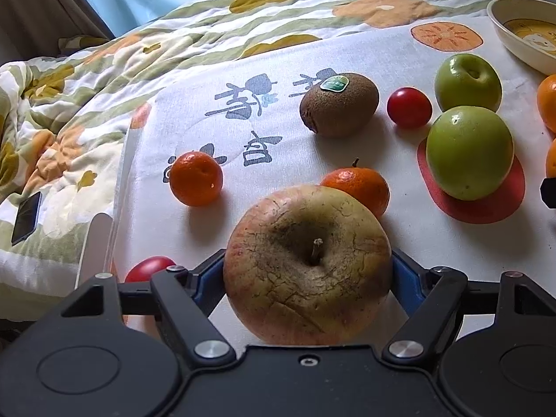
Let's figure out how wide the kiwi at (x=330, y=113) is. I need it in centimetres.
4 centimetres
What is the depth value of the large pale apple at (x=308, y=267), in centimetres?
11 centimetres
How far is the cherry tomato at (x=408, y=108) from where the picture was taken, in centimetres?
22 centimetres
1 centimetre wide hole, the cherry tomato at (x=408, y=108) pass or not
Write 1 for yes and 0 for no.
0
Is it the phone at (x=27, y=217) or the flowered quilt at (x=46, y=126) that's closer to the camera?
the phone
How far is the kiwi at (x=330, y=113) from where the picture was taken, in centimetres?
22 centimetres
